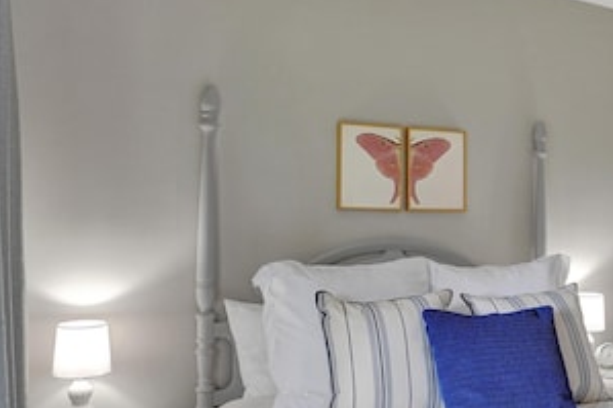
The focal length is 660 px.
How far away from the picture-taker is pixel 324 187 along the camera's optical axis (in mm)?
2870

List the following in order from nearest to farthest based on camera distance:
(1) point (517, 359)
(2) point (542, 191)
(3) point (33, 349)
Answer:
1. (1) point (517, 359)
2. (3) point (33, 349)
3. (2) point (542, 191)

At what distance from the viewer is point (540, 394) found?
1948 mm

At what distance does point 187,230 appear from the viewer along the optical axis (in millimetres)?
2728

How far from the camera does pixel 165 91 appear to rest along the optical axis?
8.98ft

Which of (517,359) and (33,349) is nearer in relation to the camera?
(517,359)

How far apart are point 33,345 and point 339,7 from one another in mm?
1779

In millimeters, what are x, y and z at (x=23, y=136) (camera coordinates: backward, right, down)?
(-2610, -972, -236)

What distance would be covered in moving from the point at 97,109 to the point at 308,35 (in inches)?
34.6

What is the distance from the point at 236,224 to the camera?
276cm

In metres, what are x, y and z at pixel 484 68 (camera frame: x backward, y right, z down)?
(-3.11, 0.86, -0.65)

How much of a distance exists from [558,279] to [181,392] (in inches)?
61.5

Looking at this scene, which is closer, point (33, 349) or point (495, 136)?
point (33, 349)

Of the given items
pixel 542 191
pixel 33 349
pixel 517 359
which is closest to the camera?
pixel 517 359

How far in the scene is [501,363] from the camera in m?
1.96

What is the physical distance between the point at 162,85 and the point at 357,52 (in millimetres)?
818

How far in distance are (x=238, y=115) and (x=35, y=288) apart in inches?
38.1

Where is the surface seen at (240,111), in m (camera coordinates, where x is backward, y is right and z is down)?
(-2.79, -0.25, -0.37)

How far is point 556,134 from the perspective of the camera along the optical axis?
3.22 meters

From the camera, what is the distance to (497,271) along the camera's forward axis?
8.42 ft

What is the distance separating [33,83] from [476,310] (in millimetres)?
1784

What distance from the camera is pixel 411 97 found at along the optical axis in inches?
118

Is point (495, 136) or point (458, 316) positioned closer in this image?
point (458, 316)
